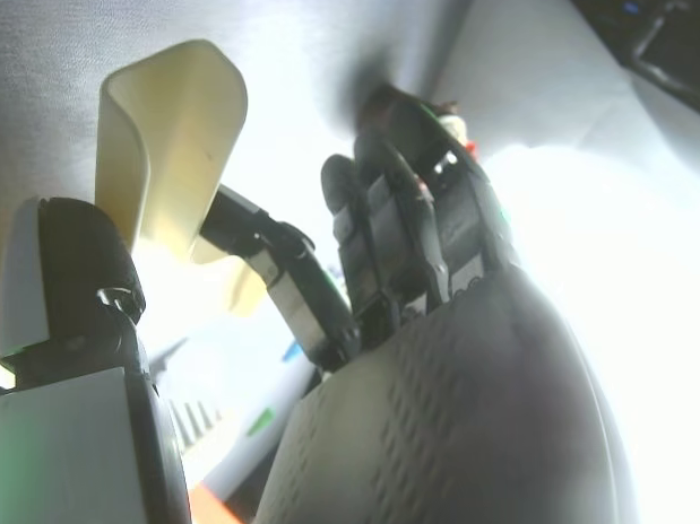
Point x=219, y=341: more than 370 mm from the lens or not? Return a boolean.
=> false
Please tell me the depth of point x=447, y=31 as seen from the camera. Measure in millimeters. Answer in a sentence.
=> Seen from the camera, point x=447, y=31 lies at a depth of 272 mm.
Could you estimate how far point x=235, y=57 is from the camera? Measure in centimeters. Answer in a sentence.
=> From the viewpoint of this photo, point x=235, y=57 is 15.4 cm away.
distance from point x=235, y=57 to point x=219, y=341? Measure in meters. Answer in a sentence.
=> The straight-line distance between point x=235, y=57 and point x=219, y=341 is 0.206 m.
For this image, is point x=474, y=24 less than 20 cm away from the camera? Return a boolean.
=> false
